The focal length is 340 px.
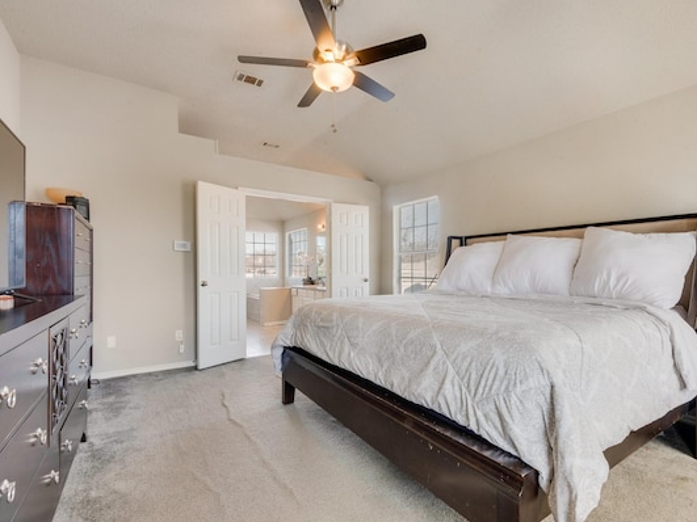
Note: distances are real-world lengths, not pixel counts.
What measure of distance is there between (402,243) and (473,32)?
121 inches

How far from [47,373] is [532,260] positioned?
3.13 metres

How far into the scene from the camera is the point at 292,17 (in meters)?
2.67

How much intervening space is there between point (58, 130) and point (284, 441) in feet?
11.6

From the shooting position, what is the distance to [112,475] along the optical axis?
1814 millimetres

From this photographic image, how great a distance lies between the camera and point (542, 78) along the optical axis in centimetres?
288

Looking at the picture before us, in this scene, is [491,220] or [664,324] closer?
[664,324]

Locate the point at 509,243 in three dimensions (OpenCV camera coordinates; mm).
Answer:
(1549, -169, 3212)

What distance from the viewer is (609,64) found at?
256 centimetres

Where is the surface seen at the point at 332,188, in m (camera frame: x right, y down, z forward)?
(-0.23, -1.08, 5.05)

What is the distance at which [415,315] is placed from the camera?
5.89ft

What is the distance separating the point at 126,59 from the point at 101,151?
910 mm

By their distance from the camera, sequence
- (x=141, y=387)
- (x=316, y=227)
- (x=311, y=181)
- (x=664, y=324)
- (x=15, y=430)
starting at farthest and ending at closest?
1. (x=316, y=227)
2. (x=311, y=181)
3. (x=141, y=387)
4. (x=664, y=324)
5. (x=15, y=430)

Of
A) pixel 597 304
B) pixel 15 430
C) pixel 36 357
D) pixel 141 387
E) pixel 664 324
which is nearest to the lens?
pixel 15 430

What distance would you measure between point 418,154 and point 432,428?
3.77 metres

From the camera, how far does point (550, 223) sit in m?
3.35

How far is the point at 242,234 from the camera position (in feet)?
13.6

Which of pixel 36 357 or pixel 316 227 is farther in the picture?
pixel 316 227

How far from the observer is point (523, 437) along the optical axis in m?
1.11

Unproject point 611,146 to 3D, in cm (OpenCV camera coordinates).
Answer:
(229, -100, 290)

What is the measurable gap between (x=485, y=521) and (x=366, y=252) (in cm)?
427

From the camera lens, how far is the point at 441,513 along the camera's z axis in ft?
4.89
